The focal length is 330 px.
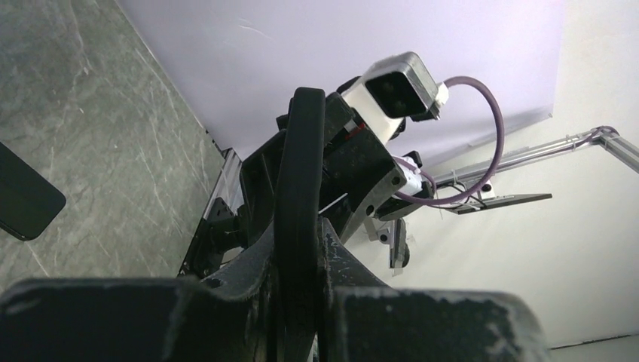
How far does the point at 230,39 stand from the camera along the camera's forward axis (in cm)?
71.2

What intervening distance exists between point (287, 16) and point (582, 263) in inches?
60.07

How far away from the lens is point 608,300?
153.7cm

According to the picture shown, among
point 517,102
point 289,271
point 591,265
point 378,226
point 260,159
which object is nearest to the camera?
point 289,271

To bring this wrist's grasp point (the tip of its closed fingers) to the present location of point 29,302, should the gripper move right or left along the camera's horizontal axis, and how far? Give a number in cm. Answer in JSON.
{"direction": "left", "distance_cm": 2.4}

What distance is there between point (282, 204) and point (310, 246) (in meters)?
0.013

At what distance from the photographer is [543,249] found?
4.288ft

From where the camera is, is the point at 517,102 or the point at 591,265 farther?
the point at 591,265

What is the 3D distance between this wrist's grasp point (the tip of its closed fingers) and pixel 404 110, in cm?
15.2

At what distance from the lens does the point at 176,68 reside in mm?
749

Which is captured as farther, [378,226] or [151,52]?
[378,226]

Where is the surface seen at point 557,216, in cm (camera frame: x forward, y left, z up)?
(119.4, -88.8, -12.5)

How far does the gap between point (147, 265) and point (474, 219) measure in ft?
3.655

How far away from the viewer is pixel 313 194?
8.6 cm

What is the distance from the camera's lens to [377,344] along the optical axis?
31mm

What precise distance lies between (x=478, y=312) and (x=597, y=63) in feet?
3.612

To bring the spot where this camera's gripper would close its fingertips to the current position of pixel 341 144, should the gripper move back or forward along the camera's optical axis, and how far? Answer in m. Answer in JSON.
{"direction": "forward", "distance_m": 0.108}

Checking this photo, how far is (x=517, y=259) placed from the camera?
1350mm

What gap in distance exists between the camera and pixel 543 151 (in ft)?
2.788

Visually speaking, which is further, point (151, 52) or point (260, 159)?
point (151, 52)

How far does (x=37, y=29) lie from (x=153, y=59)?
0.775 feet

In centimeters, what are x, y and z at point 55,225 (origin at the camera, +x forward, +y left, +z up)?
(38.6, 31.6, -5.1)

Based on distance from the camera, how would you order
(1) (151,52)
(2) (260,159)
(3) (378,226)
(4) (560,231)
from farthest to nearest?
(4) (560,231)
(3) (378,226)
(1) (151,52)
(2) (260,159)

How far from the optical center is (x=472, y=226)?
124.0 centimetres

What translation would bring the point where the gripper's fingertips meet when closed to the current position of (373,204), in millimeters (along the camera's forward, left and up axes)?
(116, -51, 0)

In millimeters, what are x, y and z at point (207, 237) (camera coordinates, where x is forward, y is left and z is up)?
(648, 222, -108)

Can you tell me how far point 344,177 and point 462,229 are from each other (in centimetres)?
113.3
